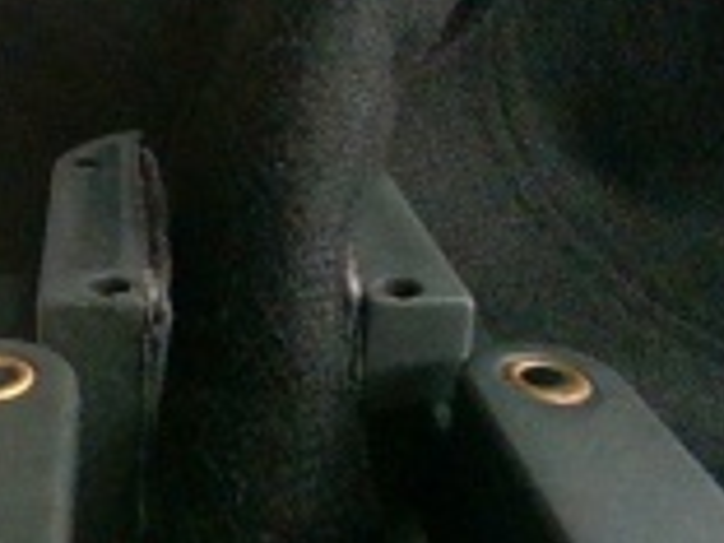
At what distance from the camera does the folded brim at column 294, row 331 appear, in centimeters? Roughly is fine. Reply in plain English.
I'd estimate 8 cm.
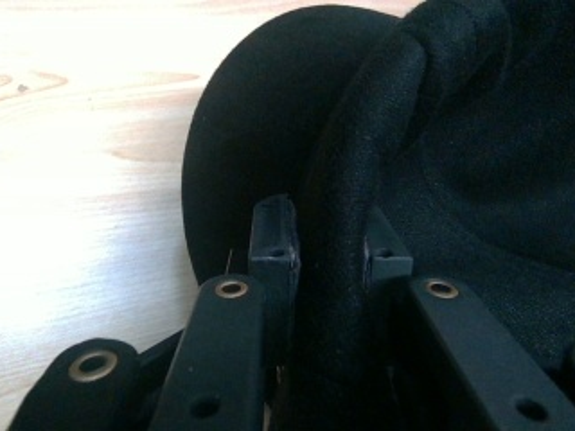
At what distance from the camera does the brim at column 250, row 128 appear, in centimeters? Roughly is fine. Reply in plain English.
I'd estimate 13 cm.
